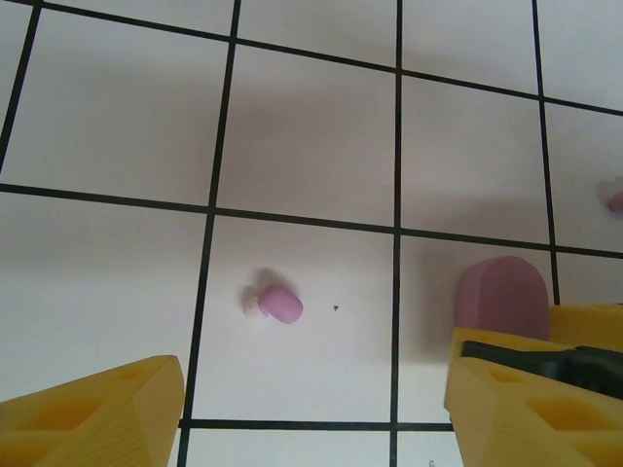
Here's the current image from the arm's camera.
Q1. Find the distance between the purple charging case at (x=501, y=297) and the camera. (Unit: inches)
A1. 7.5in or so.

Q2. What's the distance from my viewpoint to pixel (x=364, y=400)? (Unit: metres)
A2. Maybe 0.190m.

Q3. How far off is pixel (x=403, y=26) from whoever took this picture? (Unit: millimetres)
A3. That's 240mm.

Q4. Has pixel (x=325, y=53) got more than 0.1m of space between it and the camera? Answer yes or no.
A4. Yes

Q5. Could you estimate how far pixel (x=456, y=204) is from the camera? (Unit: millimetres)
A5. That's 222mm.

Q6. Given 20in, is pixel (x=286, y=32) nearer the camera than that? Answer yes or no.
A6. Yes

